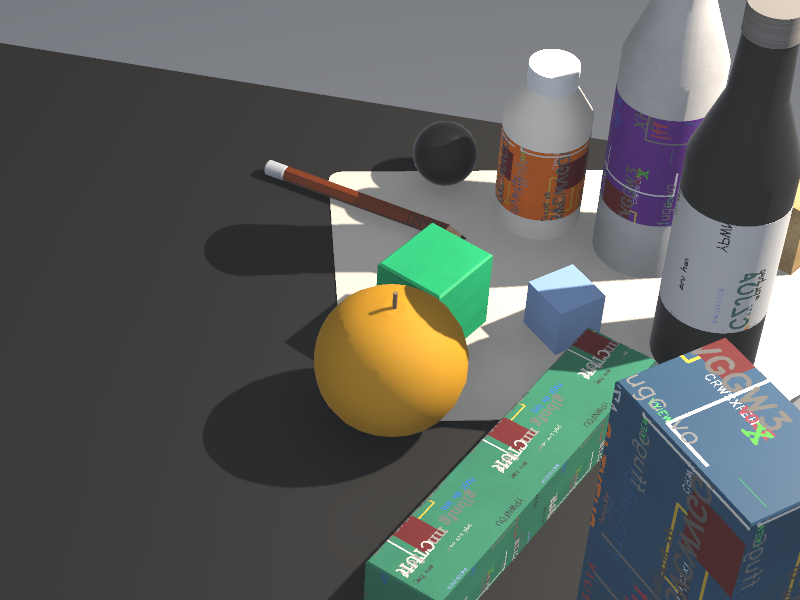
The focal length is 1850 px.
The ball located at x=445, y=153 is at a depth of 1117 millimeters.
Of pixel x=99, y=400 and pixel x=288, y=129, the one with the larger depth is pixel x=288, y=129.
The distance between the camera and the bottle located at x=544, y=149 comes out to 1065 millimeters.
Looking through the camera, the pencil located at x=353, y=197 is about 1119 millimeters away.
